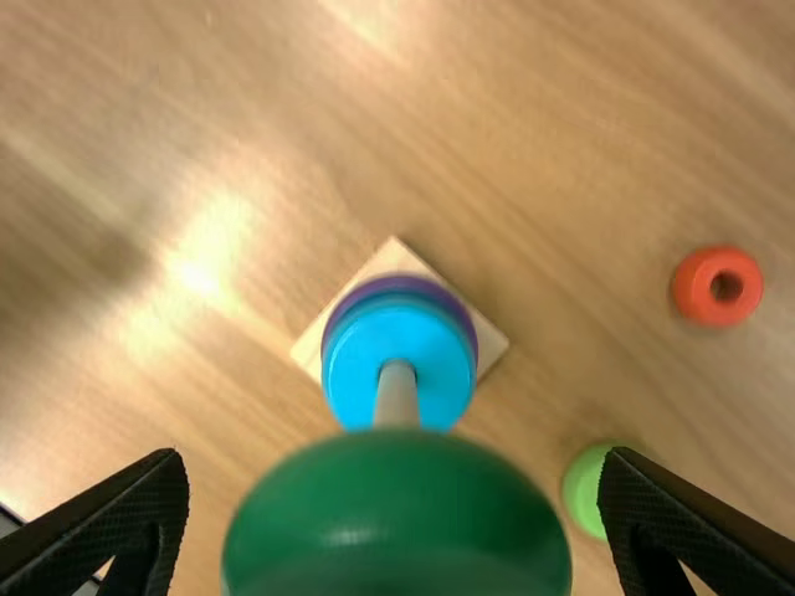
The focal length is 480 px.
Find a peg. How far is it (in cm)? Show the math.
Location: (395, 395)
Edges: (378, 394), (416, 393)
Apparent span = √((416 − 378)² + (394 − 393)²) = 38 px
Physical span ≈ 1.3 cm
Distance from the camera = focal length × physical span ÷ apparent span = 480 × 1.3 ÷ 38 = 16.4 cm
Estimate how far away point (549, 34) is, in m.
0.255
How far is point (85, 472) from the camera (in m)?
0.281
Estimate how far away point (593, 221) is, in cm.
26.4
